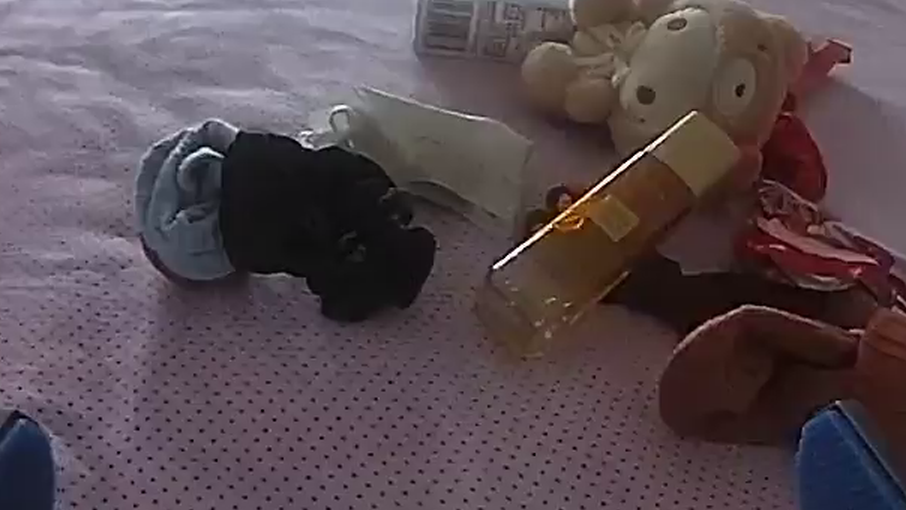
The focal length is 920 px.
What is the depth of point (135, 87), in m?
0.415
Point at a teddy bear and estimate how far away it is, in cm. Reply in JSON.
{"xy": [671, 57], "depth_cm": 38.2}
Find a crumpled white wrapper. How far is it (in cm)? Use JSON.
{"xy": [446, 155], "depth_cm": 35.6}
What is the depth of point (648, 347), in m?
0.312
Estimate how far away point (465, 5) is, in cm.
45.8
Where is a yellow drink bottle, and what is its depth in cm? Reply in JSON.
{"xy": [611, 230], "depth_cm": 30.5}
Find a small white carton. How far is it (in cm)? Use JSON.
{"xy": [491, 5], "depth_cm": 45.8}
